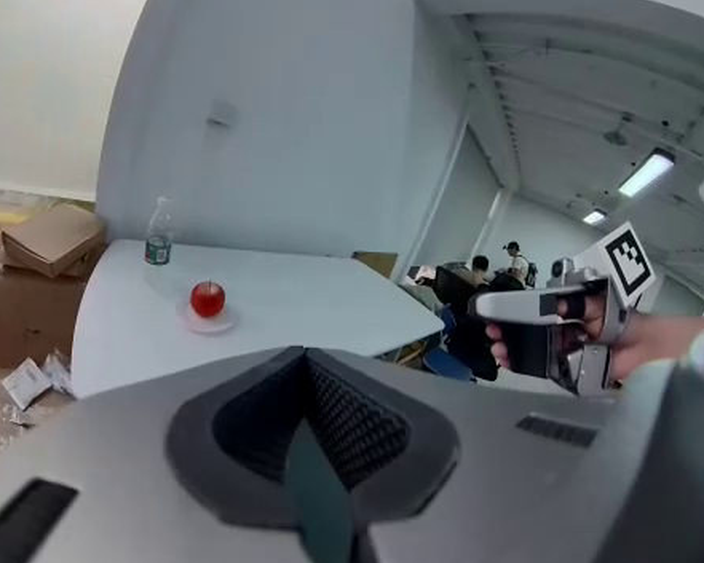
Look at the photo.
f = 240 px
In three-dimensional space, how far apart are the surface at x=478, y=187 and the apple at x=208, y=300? 4.219 m.
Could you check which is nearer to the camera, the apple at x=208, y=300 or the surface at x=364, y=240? The apple at x=208, y=300.
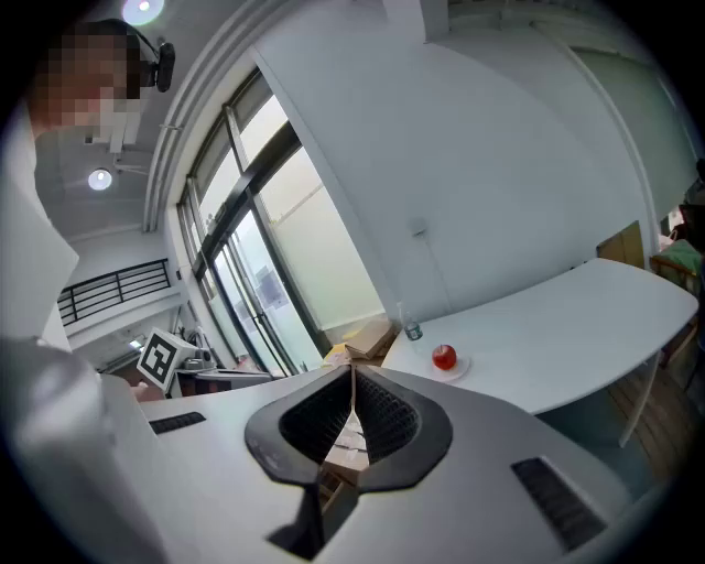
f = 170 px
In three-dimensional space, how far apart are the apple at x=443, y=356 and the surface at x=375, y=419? 0.474 m.
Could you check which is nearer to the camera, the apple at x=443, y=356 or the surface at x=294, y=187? The apple at x=443, y=356.
